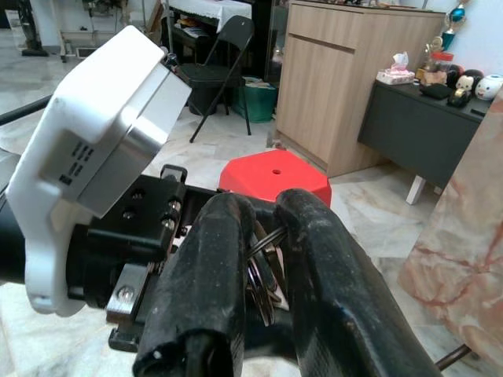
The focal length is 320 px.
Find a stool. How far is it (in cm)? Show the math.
Position in the image: (259, 176)
Opposite edges: (222, 171), (327, 180)
Size in pixels = sqrt((327 - 222)^2 + (180 - 171)^2) = 105 px
Actual size: about 31.0 cm
Distance from the camera = focal length * actual size / size in pixels = 320 * 31.0 / 105 = 94.5 cm
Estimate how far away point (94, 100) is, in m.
0.077
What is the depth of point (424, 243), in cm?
79.8
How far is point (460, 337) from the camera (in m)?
0.762
